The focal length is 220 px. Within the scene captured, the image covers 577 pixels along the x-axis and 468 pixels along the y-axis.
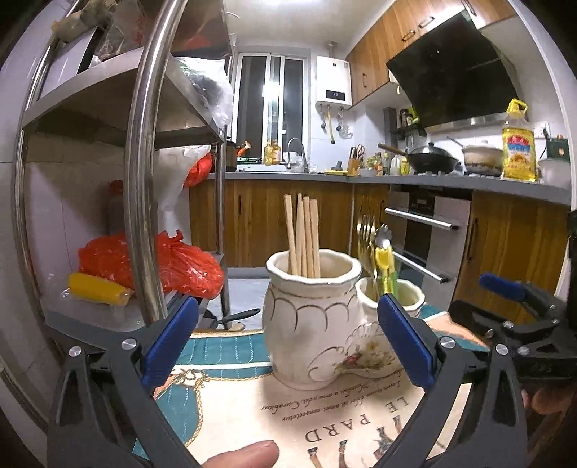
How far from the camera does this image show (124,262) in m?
0.358

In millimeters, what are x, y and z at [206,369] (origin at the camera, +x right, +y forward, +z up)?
(-89, 207, -150)

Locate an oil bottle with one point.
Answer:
[518, 144]

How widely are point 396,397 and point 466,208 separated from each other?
73.4cm

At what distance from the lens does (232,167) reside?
1.644 meters

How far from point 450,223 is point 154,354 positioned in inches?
36.53

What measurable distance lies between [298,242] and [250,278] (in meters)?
1.492

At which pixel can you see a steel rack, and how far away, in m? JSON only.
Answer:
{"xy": [144, 180], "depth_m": 0.204}

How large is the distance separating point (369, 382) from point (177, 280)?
367mm

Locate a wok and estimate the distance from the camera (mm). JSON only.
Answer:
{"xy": [433, 162], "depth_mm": 1029}

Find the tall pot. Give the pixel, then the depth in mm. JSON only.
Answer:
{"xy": [307, 324], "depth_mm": 163}

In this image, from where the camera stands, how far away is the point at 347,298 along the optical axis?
172 millimetres

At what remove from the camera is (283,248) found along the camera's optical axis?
5.409 feet

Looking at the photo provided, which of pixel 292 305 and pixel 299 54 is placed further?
pixel 299 54

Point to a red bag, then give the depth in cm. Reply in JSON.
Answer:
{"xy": [187, 267], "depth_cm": 45.8}

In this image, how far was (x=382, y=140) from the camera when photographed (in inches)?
72.65

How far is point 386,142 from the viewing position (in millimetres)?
1833

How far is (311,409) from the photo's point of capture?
0.165 meters

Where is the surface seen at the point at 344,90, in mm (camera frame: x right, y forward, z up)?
(572, 1786, 1425)

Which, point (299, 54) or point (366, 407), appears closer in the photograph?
point (366, 407)

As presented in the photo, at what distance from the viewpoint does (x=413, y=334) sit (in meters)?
0.074

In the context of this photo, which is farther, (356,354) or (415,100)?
(415,100)
